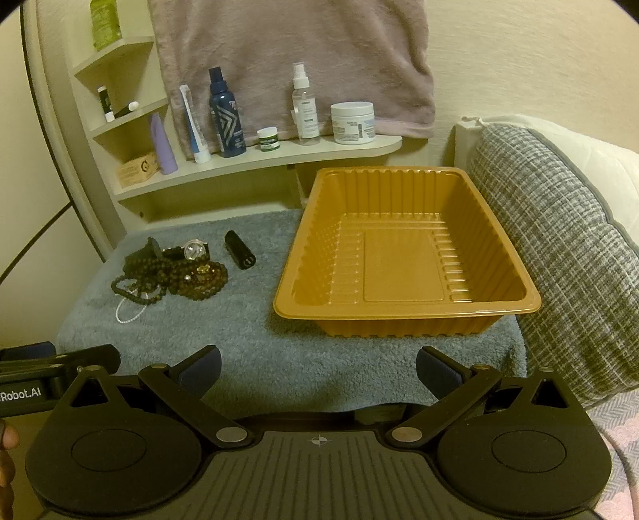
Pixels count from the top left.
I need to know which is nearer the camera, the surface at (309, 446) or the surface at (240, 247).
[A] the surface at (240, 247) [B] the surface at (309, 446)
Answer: [B] the surface at (309, 446)
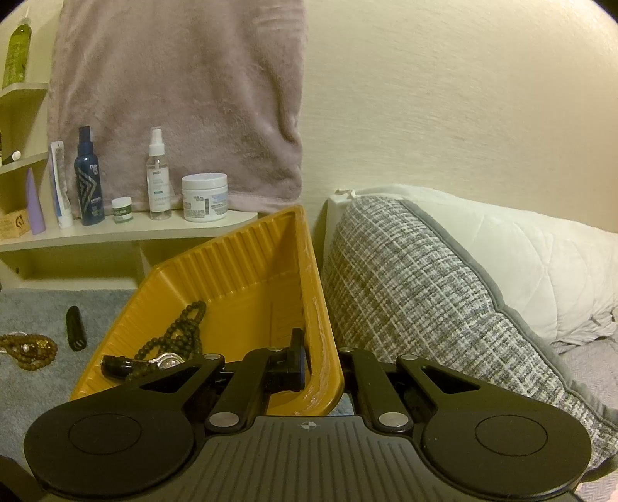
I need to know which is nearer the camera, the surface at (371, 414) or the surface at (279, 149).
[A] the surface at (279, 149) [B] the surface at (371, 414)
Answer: [B] the surface at (371, 414)
